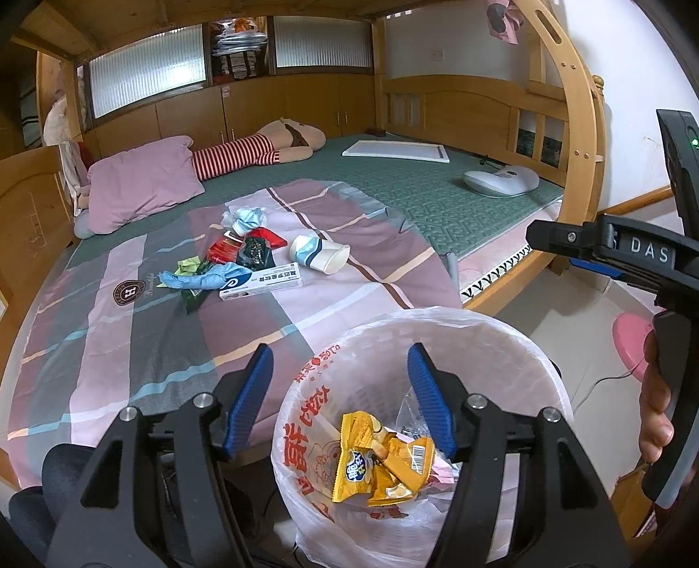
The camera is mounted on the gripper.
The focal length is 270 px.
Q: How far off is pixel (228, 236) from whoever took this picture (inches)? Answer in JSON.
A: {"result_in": 18.8}
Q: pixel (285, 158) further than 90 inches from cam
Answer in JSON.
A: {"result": false}
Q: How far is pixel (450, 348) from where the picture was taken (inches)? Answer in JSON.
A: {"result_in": 12.1}
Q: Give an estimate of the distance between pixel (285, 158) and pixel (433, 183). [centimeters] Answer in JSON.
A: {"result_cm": 67.6}
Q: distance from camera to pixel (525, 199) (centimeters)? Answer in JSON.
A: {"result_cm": 73.9}
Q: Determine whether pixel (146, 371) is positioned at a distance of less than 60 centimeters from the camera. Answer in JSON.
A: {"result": true}
